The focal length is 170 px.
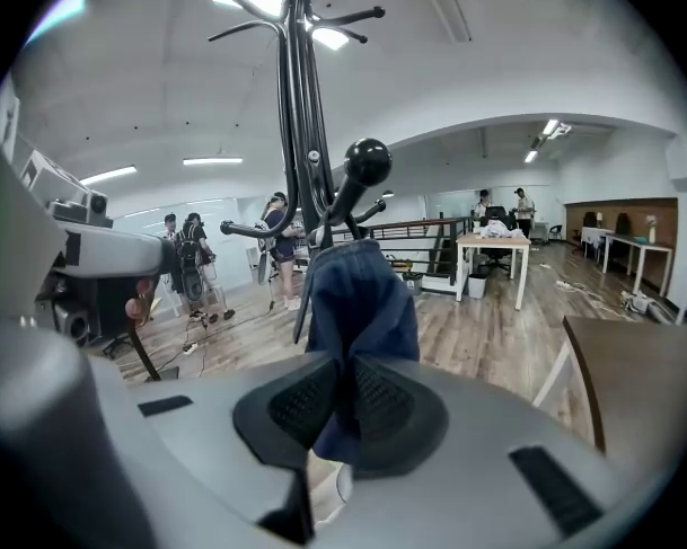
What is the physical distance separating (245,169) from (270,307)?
395.1 cm

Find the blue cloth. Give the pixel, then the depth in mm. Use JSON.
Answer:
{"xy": [359, 301], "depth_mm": 102}

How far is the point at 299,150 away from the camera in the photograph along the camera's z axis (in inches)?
5.96

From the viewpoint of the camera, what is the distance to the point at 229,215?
13.083 feet

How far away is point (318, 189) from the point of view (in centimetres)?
16.4

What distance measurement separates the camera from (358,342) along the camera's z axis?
0.100m

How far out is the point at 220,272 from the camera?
13.206ft

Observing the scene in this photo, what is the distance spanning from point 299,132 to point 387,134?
2792mm

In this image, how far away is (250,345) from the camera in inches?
66.08

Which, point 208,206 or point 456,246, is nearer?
point 456,246

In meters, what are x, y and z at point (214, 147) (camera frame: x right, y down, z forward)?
(-3.086, -3.027, 2.871)

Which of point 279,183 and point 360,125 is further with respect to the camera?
point 279,183

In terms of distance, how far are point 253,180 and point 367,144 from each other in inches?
212.63

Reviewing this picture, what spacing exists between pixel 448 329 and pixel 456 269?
3.223ft

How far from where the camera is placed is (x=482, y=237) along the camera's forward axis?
1671 millimetres

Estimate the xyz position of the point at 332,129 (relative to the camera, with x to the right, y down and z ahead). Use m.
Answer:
(-0.212, -2.709, 2.563)

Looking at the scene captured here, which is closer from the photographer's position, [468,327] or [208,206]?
[468,327]

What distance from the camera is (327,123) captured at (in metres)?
2.548
